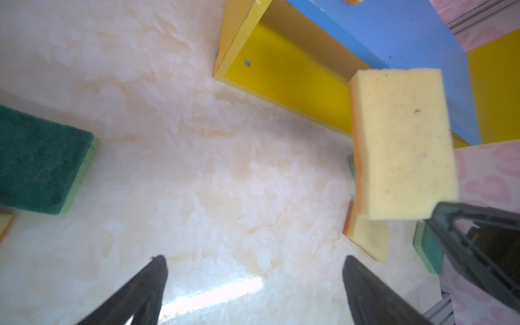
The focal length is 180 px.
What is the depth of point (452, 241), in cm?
14.5
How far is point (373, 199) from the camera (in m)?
0.160
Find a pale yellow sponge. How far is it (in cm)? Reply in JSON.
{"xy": [403, 146], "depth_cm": 16.4}
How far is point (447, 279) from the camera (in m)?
0.537
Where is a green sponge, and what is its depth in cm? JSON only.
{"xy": [47, 150], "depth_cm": 15.0}
